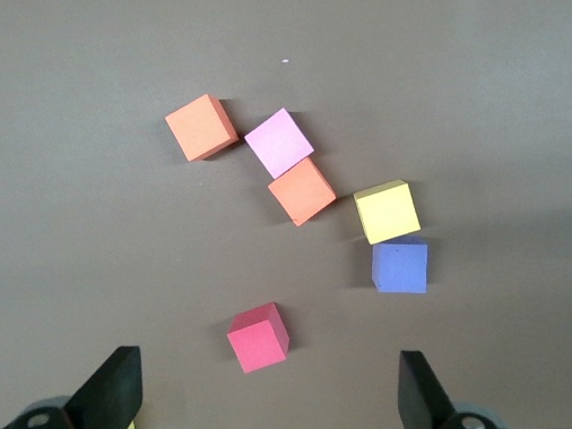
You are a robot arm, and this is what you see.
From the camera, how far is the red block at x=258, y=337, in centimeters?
around 57 centimeters

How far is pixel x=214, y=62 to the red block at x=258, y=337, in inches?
around 14 inches

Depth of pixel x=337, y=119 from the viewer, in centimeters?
around 58 centimeters

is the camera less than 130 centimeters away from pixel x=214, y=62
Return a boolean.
true

